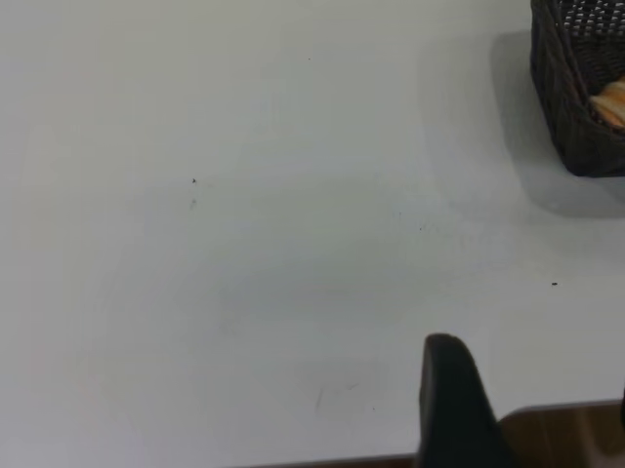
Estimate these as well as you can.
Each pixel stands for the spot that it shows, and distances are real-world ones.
What is the Euclidean distance between the point at [6, 395] and the point at [302, 273]? 23.0 centimeters
Need the closer of the point at [494, 341] and the point at [602, 81] to the camera. the point at [494, 341]
how far is it the point at [494, 341] to the point at [602, 81] 25.4 centimeters
In three-dimensional space, how far apart are the point at [64, 219] and the point at [294, 233]? 19.0 centimeters
What distance separates the point at [294, 233] from the camera? 48.4 centimeters
From where the camera is, is the point at [333, 124] the more distant one compared to the point at [6, 395]? Write 1 for yes and 0 for no. 1
